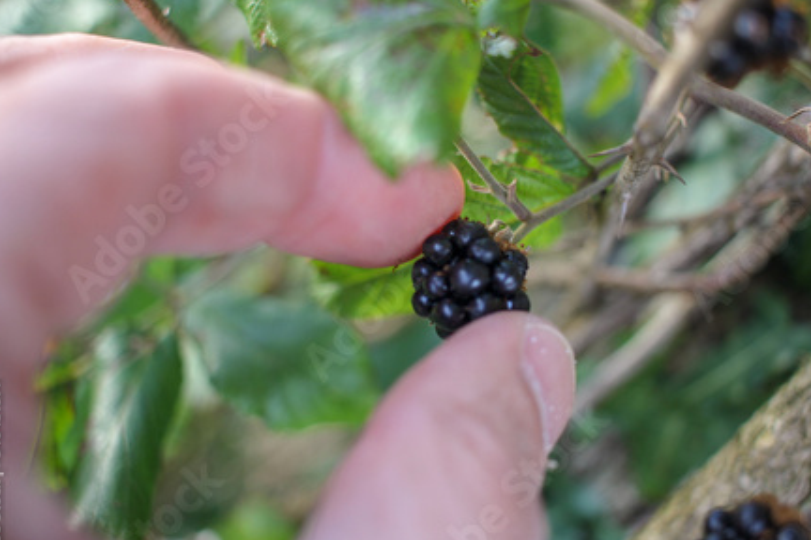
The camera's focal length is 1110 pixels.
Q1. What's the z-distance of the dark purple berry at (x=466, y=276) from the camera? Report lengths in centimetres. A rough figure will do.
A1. 14 centimetres

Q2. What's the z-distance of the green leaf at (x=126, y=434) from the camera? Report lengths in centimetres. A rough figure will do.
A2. 20 centimetres

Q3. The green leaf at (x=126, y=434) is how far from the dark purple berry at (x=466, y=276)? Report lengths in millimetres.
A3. 91 millimetres

